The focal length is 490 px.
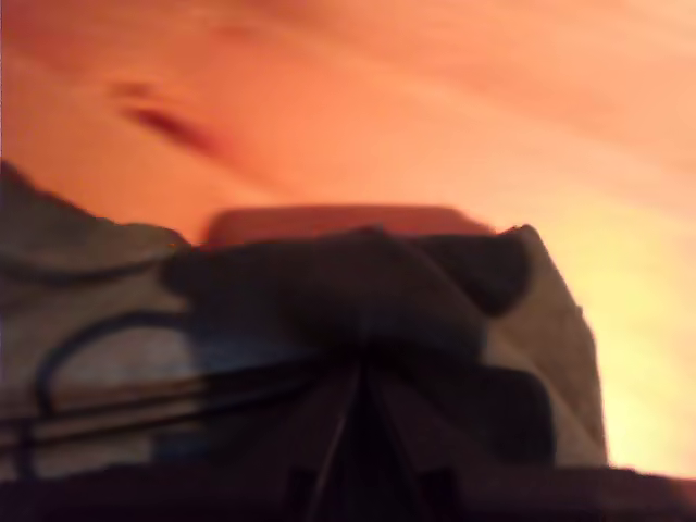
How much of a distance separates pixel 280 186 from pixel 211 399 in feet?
0.210

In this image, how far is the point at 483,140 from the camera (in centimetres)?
14.2

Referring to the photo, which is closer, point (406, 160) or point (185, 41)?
point (406, 160)

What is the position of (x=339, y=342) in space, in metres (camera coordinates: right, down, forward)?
(-0.004, 0.021, 0.127)

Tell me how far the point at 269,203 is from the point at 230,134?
0.028 meters

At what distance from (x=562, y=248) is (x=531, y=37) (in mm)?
64

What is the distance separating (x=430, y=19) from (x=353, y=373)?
0.110 m

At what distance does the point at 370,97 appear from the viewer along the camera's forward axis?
15.1 centimetres

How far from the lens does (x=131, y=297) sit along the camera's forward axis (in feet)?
0.466

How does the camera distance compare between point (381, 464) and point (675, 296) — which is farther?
point (675, 296)

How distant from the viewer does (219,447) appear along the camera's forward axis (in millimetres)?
131

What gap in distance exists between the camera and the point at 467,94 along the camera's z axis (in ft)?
0.477

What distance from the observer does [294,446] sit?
8.3 cm

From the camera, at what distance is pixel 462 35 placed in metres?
0.150

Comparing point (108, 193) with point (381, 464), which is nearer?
point (381, 464)

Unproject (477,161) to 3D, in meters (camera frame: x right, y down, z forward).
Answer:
(0.035, -0.028, 0.140)

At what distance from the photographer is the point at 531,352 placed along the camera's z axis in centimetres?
12.3

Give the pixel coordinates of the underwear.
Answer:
(359, 283)
